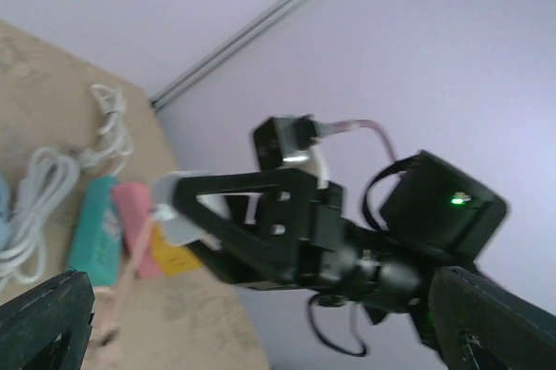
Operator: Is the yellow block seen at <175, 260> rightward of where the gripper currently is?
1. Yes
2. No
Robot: 2. No
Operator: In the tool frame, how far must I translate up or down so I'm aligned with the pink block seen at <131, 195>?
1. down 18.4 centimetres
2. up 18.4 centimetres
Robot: 1. down 18.4 centimetres
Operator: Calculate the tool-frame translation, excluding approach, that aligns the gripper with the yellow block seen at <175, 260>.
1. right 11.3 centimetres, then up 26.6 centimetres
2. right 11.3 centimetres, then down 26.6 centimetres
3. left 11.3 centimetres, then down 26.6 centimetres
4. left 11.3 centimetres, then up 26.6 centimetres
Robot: 3. left 11.3 centimetres, then down 26.6 centimetres
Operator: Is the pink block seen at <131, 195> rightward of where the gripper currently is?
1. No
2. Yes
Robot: 1. No
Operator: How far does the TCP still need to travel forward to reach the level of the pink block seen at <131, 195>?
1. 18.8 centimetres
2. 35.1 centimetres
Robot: 2. 35.1 centimetres
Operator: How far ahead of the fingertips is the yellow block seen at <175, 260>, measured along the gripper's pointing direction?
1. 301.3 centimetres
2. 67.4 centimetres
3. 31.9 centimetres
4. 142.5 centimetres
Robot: 3. 31.9 centimetres
